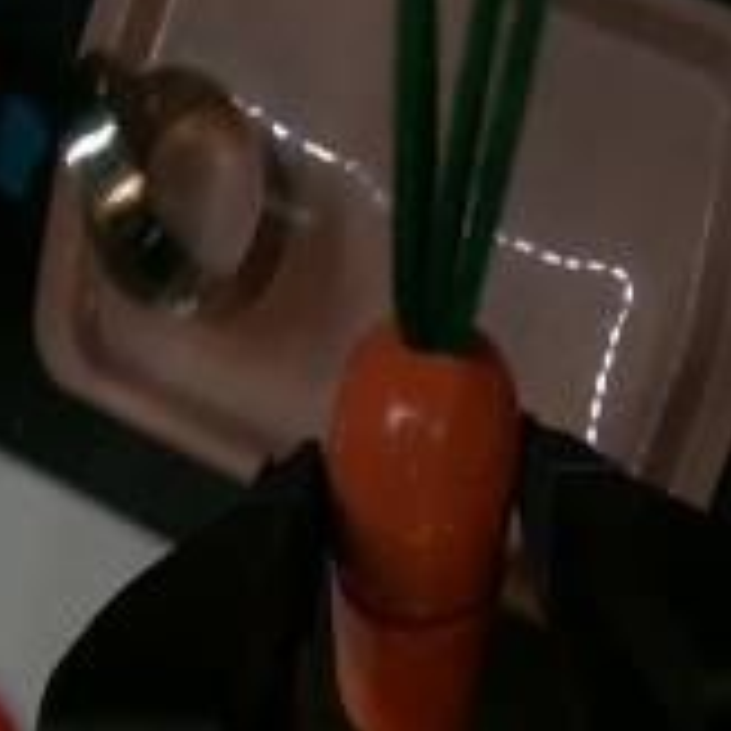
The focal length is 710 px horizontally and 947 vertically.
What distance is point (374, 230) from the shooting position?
9.72 inches

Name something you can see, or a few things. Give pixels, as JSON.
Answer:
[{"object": "plate", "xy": [661, 168]}]

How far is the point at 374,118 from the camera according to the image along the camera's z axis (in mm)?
248

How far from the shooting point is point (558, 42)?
0.792 feet

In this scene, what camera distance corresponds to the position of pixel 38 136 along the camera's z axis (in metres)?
0.270

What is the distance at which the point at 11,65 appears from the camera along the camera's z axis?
0.914 feet
